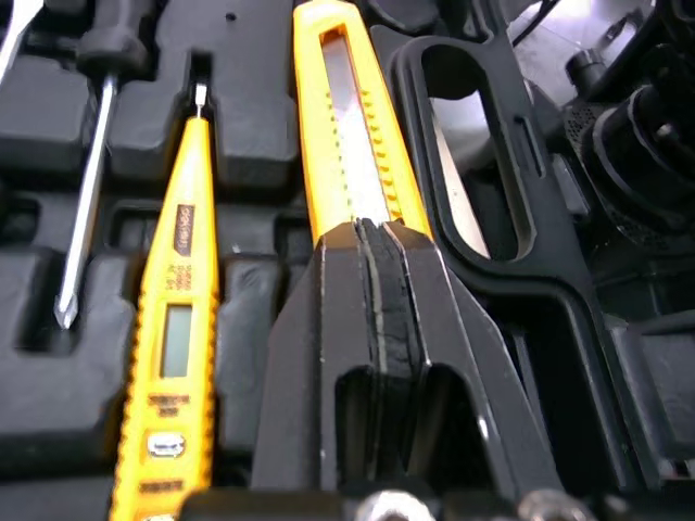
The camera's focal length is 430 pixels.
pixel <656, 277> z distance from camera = 10.3 inches
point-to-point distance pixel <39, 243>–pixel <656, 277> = 12.2 inches
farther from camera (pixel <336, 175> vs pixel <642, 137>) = pixel <642, 137>
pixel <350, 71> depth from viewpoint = 5.4 inches
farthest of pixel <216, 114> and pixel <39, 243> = pixel <216, 114>
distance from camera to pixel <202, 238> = 4.2 inches
